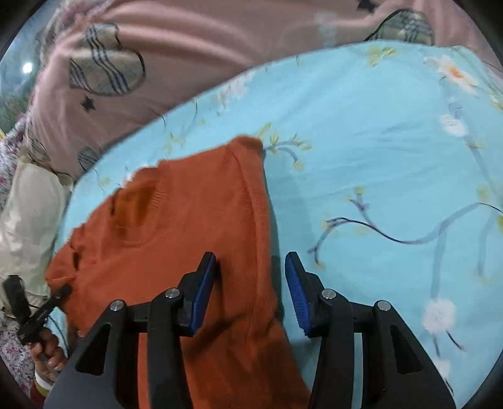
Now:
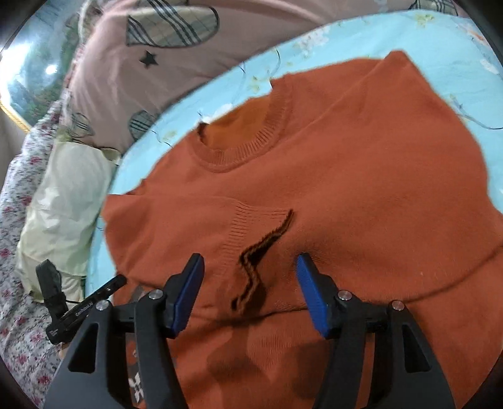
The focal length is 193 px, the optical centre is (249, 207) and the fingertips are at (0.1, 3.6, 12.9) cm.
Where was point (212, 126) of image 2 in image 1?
[120, 199]
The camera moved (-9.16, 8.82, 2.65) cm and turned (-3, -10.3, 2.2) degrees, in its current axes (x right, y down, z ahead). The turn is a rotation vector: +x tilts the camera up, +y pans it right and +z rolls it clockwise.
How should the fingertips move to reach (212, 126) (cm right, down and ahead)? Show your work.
Match in image 1: (120, 199)
Lens distortion: too large to triangulate
Estimated depth ≈ 24.4 cm
Right of the camera ≈ -5.0 cm
Down from the camera ≈ -11.1 cm
From the fingertips = (right, down, depth) - fingertips = (-5.0, -11.1, 24.4) - (0.1, 3.6, 12.9) = (-5.1, -14.7, 11.5) cm
Would the fingertips close on that exact spot? no
